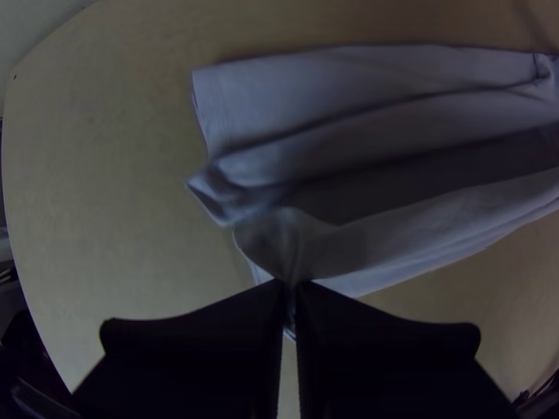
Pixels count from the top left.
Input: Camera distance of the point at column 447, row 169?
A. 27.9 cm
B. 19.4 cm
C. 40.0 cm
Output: B
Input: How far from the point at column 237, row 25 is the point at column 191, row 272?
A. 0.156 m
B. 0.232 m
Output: B
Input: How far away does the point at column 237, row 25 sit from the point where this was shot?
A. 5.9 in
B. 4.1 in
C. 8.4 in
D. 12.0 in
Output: C
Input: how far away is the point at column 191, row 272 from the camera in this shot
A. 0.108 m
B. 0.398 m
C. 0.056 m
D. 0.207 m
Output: D
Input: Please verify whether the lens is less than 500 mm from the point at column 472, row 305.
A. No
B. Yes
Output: B
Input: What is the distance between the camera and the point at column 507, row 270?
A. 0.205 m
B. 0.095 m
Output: A
